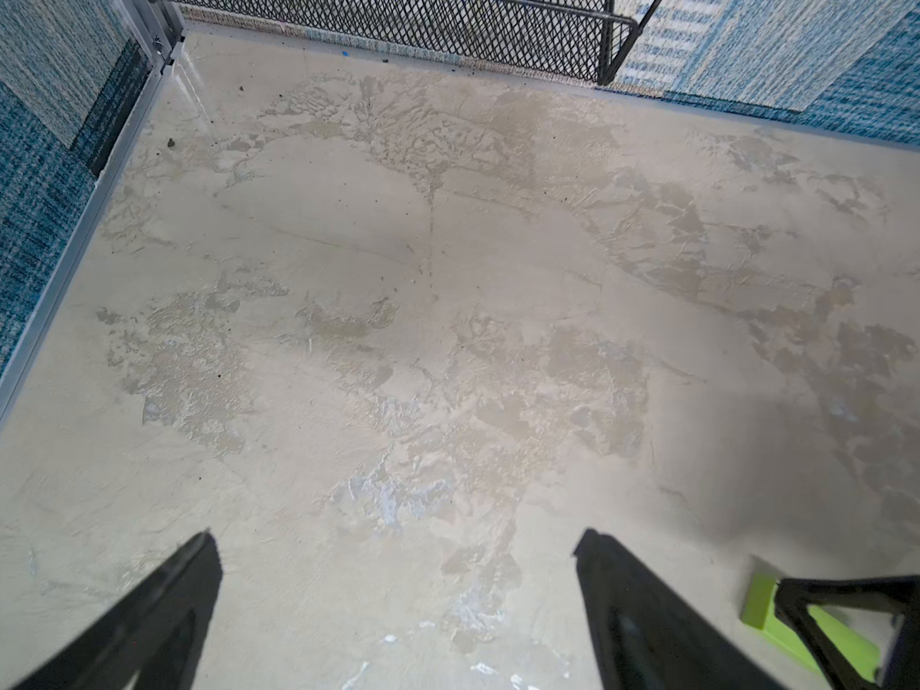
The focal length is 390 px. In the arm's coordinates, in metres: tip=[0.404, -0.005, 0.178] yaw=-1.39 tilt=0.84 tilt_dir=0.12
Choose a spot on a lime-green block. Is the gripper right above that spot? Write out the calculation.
Lime-green block: at (860, 650)
Where the gripper would land: (400, 519)
Gap right in the picture ≈ 0.260 m
Gap up in the picture ≈ -0.066 m
Picture right, in the arm's axes = (cos(yaw), sin(yaw)) = (cos(-1.39), sin(-1.39)) = (0.180, -0.984)
Picture up, in the arm's axes = (-sin(yaw), cos(yaw)) = (0.984, 0.180)
Move = gap right × picture right + gap up × picture up = 0.260 × (0.180, -0.984) + (-0.066) × (0.984, 0.180) = (-0.018, -0.268) m
Goal = tip + move = (0.404, -0.005) + (-0.018, -0.268) = (0.386, -0.273) m
Length of the move = √((-0.018)² + (-0.268)²) = 0.269 m
Lined up (within 0.02 m)? 0.269 ≥ 0.02, so no
